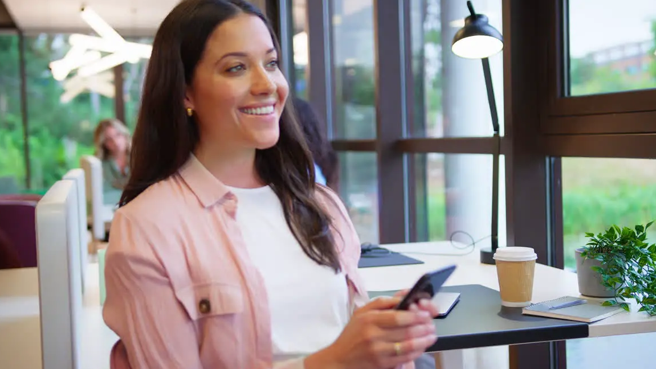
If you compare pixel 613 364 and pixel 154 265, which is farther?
pixel 613 364

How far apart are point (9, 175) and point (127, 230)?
8.93 m

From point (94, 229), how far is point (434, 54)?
185 centimetres

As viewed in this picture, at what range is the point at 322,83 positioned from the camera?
5.26 metres

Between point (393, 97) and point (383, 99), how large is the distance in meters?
0.06

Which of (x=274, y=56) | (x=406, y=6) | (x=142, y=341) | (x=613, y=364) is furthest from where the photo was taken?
(x=406, y=6)

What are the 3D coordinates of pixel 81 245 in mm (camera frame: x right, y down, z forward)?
(-826, 204, 2476)

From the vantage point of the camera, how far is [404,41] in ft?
12.7

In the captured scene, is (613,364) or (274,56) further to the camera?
(613,364)

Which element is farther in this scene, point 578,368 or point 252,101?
point 578,368

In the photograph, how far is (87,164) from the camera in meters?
3.66

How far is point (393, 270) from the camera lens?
2.34 meters

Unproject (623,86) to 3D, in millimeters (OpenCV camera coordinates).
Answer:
(879, -293, 2191)

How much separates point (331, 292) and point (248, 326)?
191 mm

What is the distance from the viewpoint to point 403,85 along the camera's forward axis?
153 inches

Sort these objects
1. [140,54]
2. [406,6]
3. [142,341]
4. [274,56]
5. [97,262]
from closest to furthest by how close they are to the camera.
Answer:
[142,341] < [274,56] < [97,262] < [406,6] < [140,54]

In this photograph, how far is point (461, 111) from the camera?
333cm

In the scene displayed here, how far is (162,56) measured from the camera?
1355 mm

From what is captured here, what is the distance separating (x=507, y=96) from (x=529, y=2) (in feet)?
1.08

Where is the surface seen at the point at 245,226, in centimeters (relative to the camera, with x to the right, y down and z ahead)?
(-16, 8, 139)

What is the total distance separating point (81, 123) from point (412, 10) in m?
6.78

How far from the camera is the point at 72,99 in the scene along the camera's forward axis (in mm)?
9504

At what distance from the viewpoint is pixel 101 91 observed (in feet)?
30.8
